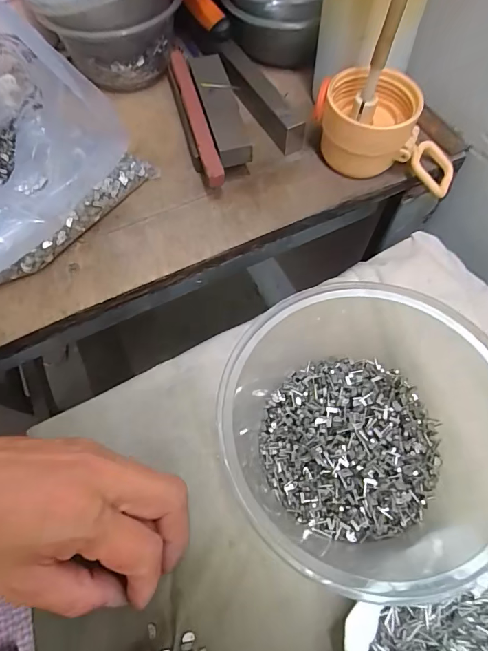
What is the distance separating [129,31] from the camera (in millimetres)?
304

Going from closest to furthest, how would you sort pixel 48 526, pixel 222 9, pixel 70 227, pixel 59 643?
pixel 48 526 < pixel 59 643 < pixel 70 227 < pixel 222 9

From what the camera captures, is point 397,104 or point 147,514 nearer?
point 147,514

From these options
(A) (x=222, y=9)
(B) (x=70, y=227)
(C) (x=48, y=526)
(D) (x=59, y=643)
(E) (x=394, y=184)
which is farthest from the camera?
(A) (x=222, y=9)

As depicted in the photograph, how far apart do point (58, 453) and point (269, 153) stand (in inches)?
10.13

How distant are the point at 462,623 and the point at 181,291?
0.891 ft

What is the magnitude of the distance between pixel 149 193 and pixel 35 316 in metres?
0.122

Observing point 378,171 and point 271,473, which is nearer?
point 271,473

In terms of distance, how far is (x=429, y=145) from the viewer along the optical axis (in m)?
0.301

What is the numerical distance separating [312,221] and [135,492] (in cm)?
21.6

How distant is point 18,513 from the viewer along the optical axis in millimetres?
164

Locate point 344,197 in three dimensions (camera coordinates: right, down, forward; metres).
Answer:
(0.073, -0.093, 0.301)

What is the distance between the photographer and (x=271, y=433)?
247 millimetres

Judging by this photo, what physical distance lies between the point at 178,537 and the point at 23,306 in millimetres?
173

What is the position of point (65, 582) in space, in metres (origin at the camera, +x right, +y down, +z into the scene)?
(-0.079, 0.114, 0.182)

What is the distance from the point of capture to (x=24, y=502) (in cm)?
16.7

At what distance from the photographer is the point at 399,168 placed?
1.024ft

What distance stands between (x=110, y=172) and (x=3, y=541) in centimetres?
23.1

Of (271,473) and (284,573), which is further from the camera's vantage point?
(271,473)

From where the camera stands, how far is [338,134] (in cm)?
28.4

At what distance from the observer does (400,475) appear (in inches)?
8.77

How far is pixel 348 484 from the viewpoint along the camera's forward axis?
0.226 metres

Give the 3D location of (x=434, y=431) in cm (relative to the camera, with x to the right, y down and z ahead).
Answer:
(11.0, 6.2, 23.8)
